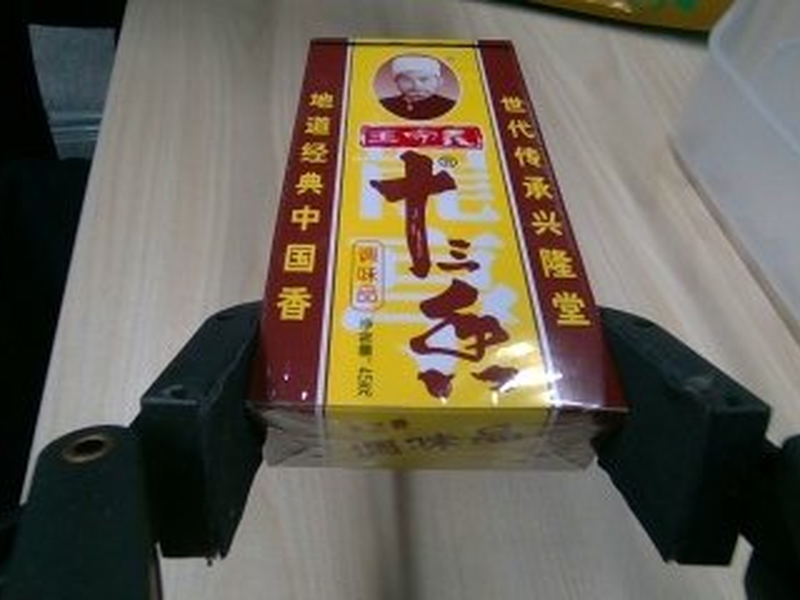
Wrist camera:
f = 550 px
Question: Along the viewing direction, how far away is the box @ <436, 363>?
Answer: Around 74 mm.

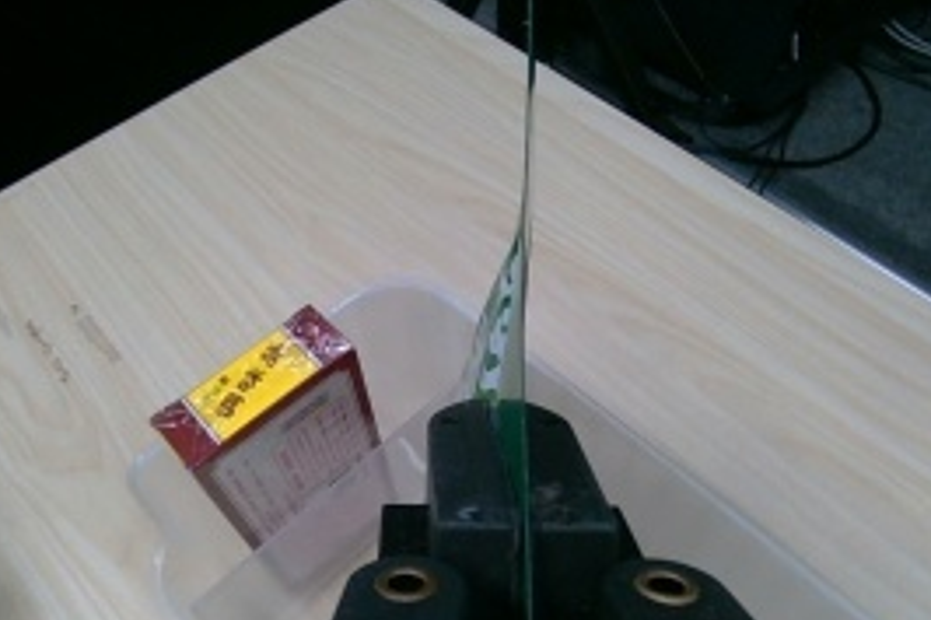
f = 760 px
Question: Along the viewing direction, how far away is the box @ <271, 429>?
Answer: Around 222 mm.

